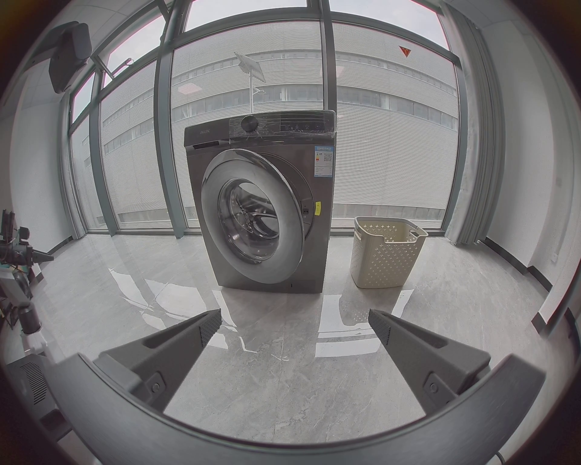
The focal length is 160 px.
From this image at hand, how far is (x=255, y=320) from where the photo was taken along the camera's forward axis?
2.191 ft

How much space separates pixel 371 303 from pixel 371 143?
117.7cm

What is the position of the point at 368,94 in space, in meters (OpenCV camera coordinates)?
(0.599, -1.071, 0.902)

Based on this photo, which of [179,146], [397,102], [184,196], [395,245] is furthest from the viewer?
[184,196]

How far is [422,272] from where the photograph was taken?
0.888 m

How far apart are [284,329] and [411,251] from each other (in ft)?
2.398

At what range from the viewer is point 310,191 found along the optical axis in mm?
570

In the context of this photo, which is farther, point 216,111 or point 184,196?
point 184,196

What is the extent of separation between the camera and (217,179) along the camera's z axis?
55.8 cm

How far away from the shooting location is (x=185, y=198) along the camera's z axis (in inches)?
55.32

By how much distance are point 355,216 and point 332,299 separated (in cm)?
88.8

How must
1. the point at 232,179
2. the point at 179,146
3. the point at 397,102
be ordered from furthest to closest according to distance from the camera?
1. the point at 179,146
2. the point at 397,102
3. the point at 232,179

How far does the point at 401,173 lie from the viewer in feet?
3.903

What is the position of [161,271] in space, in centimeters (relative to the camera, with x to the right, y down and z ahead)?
(-96.6, 29.4, 94.2)

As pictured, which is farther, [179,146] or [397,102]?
[179,146]

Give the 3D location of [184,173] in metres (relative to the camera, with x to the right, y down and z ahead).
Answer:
(-1.041, -0.569, 1.293)

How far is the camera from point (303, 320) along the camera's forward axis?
66.4 cm

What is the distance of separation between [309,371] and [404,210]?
156.6 cm

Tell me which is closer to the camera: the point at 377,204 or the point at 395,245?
the point at 395,245

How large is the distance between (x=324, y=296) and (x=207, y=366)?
0.635 meters

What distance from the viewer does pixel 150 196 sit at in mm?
1390

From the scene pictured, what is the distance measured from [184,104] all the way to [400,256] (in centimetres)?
202.6

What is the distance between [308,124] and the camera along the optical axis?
46.3 centimetres
